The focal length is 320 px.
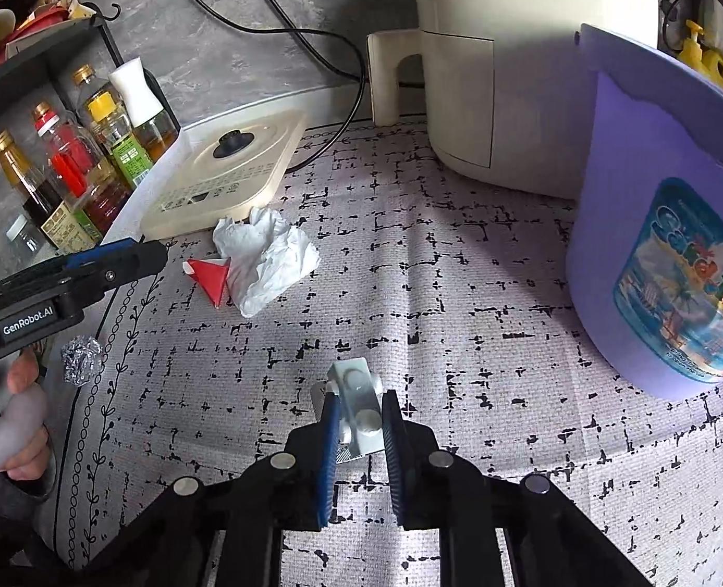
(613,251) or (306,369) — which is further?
(306,369)

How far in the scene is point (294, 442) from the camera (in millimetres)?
85

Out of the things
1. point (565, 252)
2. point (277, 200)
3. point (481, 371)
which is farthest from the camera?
point (277, 200)

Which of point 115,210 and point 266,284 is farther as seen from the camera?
point 115,210

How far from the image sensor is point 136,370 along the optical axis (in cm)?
20.8

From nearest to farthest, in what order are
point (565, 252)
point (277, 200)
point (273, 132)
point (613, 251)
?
point (613, 251) < point (565, 252) < point (277, 200) < point (273, 132)

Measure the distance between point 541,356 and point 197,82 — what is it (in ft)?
1.72

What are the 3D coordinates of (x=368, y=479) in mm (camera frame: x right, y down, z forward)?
(4, 92, 139)

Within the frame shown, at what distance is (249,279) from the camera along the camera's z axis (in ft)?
0.72

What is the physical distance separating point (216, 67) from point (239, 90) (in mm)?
54

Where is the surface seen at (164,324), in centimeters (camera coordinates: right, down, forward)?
(-16.4, 2.3, 23.1)

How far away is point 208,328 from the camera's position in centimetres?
21.9

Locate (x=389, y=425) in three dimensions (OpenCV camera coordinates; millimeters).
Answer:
(9, 42, 95)

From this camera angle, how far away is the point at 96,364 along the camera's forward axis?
0.21 meters

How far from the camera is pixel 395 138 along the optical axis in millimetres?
336

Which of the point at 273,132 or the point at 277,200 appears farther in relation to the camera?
the point at 273,132

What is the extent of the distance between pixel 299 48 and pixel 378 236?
30.8 cm

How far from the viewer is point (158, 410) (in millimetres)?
184

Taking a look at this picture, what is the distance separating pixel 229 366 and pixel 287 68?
0.39 meters

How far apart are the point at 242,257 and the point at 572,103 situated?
27.6 cm

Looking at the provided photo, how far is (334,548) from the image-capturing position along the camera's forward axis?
0.12m

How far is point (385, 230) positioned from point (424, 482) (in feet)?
0.65

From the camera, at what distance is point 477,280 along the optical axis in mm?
203
